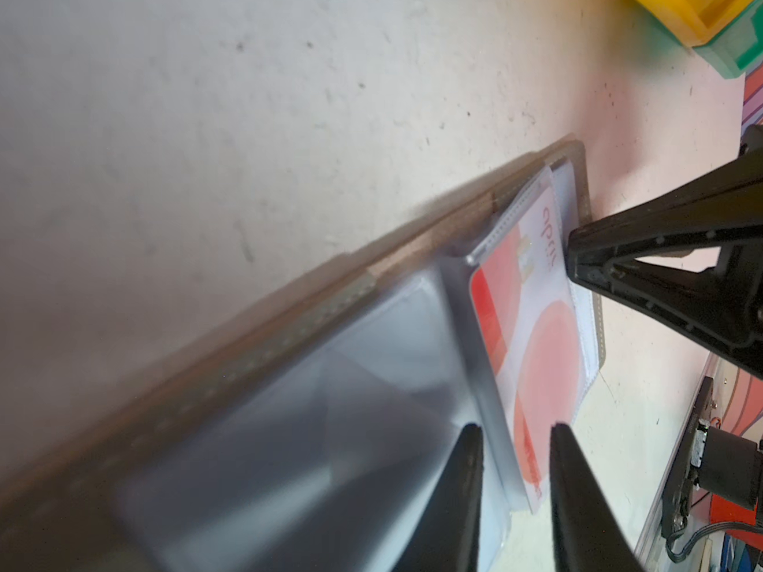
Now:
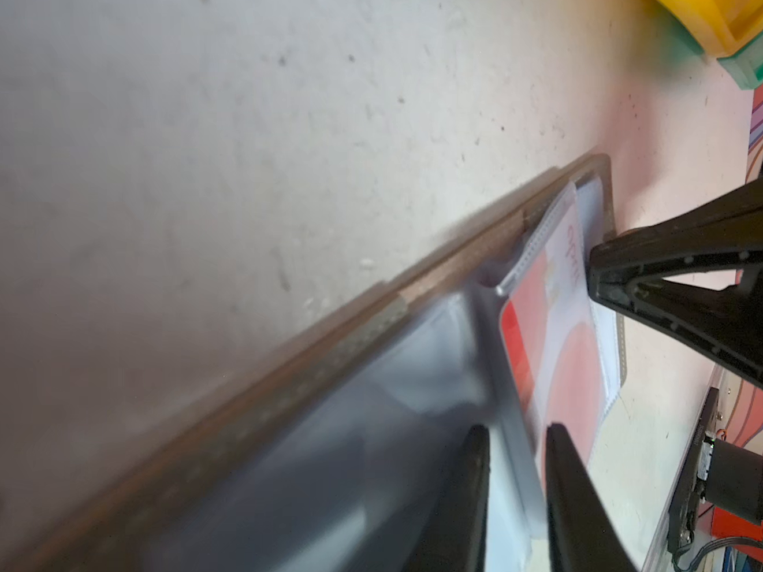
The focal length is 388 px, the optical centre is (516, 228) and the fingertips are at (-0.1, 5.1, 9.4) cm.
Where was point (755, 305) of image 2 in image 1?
[729, 285]
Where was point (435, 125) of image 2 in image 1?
[397, 109]
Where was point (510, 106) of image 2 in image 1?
[476, 93]
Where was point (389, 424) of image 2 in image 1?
[357, 392]
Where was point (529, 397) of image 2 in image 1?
[500, 365]
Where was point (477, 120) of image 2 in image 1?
[442, 105]
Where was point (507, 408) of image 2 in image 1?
[479, 378]
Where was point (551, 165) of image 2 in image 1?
[524, 151]
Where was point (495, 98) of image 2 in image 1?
[460, 84]
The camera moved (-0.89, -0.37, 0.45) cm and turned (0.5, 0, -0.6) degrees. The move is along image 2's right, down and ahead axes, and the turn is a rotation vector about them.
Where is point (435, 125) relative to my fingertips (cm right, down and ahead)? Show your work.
Match in image 1: (397, 109)
Lens distortion: small
Corrected for the turn = (397, 109) rotated by (-0.5, 0, 0.6) degrees = (399, 111)
Disparity in x = 399 - 435 = -36 px
Pixels from centre = 399 - 516 = -117 px
Depth = (focal length * move right - pixels from centre * move ahead) / disparity = (388 * (-0.89) - (-117) * 0.45) / (-36) = (-345.32 - (-52.65)) / (-36) = -292.67 / (-36) = 8.1 cm
Right of the camera ~ -1.7 cm
Down from the camera ~ -2.0 cm
Offset = (right, down, depth) - fingertips = (-1.7, -2.0, 8.1) - (-0.1, 5.1, 9.4) = (-1.6, -7.1, -1.3) cm
Would the fingertips close on that exact spot? no
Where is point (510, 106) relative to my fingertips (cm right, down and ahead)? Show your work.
Match in image 1: (476, 93)
Lens distortion: small
Corrected for the turn = (476, 93) rotated by (-0.5, 0, 0.6) degrees = (478, 96)
Disparity in x = 478 - 510 = -32 px
Pixels from centre = 478 - 516 = -38 px
Depth = (focal length * move right - pixels from centre * move ahead) / disparity = (388 * (-0.89) - (-38) * 0.45) / (-32) = (-345.32 - (-17.1)) / (-32) = -328.22 / (-32) = 10.3 cm
Right of the camera ~ -0.2 cm
Down from the camera ~ -3.0 cm
Offset = (right, down, depth) - fingertips = (-0.2, -3.0, 10.3) - (-0.1, 5.1, 9.4) = (-0.1, -8.1, 0.9) cm
Would the fingertips close on that exact spot? no
